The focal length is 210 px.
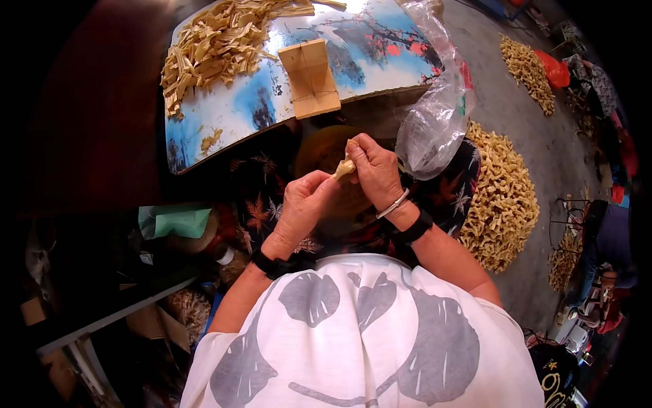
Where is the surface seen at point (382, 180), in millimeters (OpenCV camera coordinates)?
(79, -59, 281)

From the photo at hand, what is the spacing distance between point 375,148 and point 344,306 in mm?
216

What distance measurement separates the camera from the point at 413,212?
28.6 centimetres

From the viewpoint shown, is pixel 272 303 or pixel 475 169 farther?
pixel 475 169

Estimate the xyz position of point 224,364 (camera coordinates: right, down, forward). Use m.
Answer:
(-0.115, 0.162, 0.177)

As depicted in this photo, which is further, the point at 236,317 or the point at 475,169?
the point at 475,169

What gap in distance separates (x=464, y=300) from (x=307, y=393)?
0.199 metres

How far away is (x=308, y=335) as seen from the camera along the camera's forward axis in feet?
0.583

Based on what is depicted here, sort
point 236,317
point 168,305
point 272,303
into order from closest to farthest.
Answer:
point 272,303, point 236,317, point 168,305

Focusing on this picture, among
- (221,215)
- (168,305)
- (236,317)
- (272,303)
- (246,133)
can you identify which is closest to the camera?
(272,303)

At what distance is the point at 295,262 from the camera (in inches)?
13.07

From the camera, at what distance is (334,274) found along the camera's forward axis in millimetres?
270

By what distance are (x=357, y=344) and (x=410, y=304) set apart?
7.8cm

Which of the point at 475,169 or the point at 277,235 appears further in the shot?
the point at 475,169

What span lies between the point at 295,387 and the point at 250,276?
0.195m

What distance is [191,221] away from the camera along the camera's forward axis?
1.973ft

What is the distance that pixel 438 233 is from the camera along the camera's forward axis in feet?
0.923

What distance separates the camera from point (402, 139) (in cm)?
33.6

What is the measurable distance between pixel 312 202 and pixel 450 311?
232 mm

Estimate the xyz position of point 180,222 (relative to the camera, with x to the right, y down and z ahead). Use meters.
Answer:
(-0.483, 0.000, 0.578)

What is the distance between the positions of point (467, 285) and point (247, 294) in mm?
329

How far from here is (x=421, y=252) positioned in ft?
0.971

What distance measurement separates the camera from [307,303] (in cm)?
22.6
